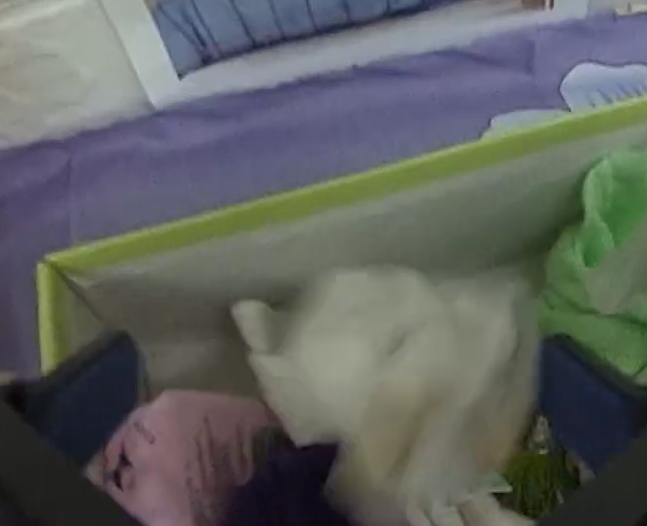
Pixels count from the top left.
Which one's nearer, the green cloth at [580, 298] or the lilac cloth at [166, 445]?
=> the lilac cloth
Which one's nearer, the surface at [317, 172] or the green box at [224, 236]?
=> the green box at [224, 236]
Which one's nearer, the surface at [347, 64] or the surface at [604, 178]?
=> the surface at [604, 178]
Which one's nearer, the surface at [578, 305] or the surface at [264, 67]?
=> the surface at [578, 305]
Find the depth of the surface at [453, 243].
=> approximately 0.252 metres
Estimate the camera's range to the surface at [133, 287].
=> approximately 0.230 metres
